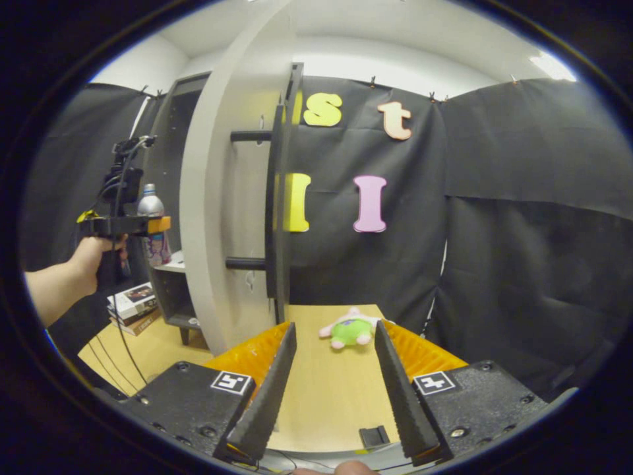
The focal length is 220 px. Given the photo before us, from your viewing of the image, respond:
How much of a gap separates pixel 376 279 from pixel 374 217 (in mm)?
332

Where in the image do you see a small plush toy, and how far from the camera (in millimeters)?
(346, 330), 527 millimeters

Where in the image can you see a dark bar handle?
(275, 198)

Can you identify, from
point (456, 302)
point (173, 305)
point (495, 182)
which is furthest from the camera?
point (456, 302)

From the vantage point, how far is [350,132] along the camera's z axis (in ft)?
3.019

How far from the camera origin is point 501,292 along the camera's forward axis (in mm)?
599

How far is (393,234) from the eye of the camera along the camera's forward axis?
0.946 metres

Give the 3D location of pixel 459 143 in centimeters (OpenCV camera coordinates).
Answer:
(71.4, -55.8, 80.2)

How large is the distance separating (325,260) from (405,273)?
40.5 centimetres

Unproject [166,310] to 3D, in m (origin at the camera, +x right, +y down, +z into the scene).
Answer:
(-0.396, 0.208, 0.419)

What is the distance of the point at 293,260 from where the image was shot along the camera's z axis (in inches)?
37.06

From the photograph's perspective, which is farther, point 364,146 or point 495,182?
point 364,146

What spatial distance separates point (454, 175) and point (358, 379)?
41.90 inches

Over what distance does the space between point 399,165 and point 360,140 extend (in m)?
0.238

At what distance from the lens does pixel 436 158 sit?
0.918 m

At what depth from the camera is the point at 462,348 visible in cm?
71.5

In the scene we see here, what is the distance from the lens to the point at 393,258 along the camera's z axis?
953 mm

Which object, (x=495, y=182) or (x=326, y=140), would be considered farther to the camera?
(x=326, y=140)

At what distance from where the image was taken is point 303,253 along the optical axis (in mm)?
942

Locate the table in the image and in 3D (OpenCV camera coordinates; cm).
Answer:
(326, 396), at (1.1, 40.2, 34.6)
